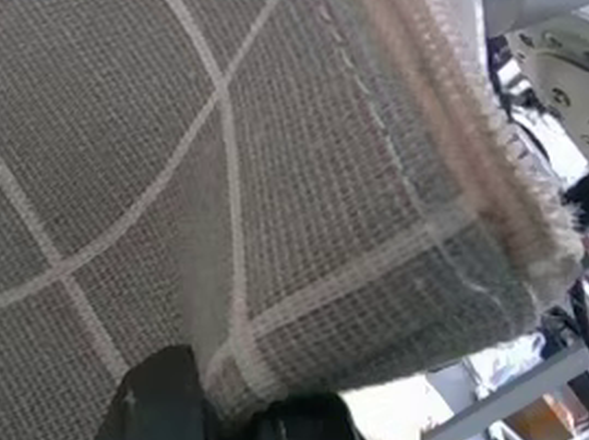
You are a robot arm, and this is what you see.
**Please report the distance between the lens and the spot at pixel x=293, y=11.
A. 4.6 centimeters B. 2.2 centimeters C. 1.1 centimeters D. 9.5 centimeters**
D

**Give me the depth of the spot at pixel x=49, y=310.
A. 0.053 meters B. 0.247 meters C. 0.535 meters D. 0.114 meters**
D

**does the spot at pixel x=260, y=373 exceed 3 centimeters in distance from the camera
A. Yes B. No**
A

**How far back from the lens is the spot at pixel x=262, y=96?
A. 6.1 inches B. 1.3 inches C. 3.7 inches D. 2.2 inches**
C

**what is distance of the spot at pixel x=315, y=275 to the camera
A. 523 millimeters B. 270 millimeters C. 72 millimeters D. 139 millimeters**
C

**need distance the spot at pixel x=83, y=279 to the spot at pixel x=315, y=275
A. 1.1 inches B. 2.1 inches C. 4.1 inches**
B

